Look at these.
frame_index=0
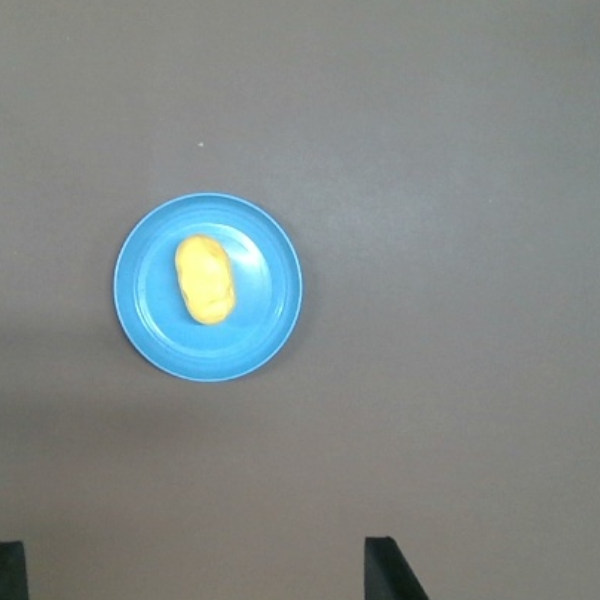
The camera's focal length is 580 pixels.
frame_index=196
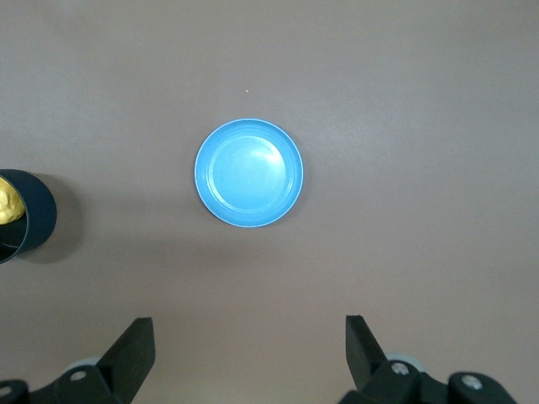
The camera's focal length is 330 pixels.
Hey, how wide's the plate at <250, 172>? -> 0.199 m.
